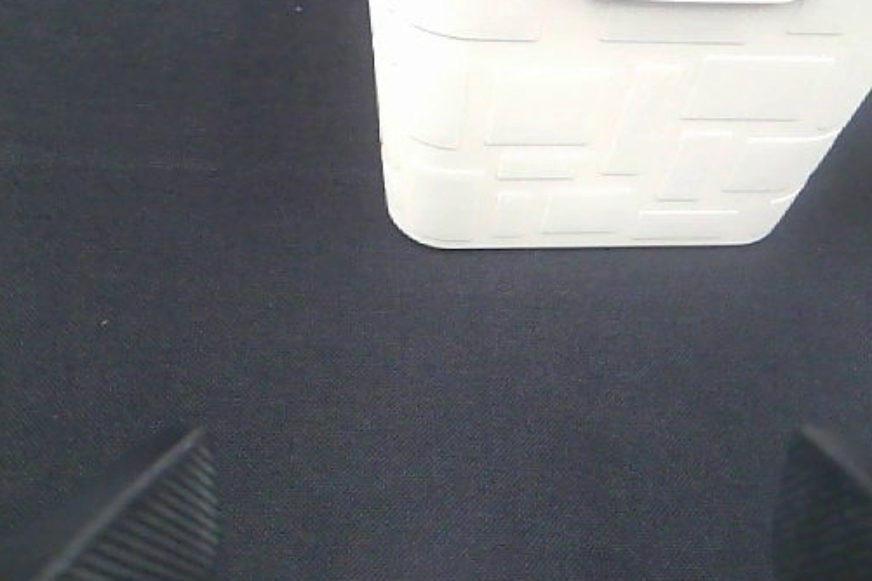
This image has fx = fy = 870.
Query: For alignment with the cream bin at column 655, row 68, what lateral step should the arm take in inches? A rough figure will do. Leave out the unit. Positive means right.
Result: 3
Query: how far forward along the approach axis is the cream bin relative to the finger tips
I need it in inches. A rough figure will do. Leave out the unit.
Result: 10
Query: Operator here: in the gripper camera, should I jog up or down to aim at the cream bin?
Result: up
